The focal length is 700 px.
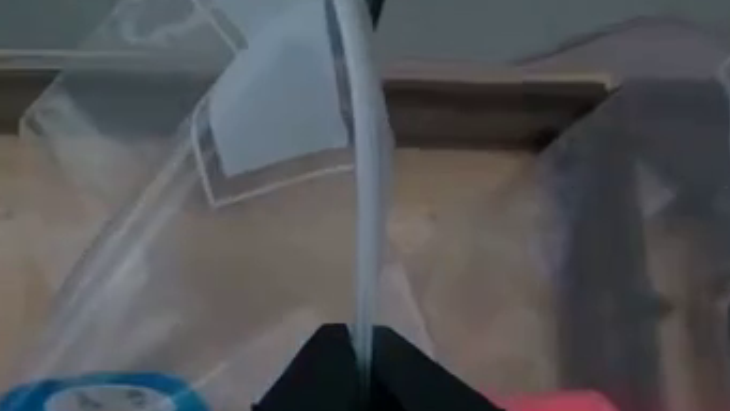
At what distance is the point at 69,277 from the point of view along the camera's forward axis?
0.730 ft

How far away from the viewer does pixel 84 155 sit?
0.240 metres

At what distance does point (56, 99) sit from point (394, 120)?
120 mm

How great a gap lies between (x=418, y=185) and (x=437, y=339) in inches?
2.17

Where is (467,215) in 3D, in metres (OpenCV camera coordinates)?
(0.034, 0.004, 0.244)

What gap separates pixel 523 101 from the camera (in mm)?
244

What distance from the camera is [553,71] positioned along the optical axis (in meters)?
0.240

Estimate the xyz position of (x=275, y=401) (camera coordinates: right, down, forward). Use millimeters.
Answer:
(-10, 22, 76)

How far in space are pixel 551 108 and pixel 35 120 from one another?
17.9cm

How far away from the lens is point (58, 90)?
23.5 cm

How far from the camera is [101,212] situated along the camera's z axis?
23.7cm

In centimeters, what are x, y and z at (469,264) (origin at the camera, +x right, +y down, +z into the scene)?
(3.4, 2.0, 23.5)

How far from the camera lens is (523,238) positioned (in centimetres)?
23.8

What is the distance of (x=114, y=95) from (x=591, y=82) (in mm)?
166

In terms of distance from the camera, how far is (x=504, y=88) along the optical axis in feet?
0.788

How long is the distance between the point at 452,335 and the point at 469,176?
0.191 ft

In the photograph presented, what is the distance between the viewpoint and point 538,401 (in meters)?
0.184

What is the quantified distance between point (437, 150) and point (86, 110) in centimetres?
12.7
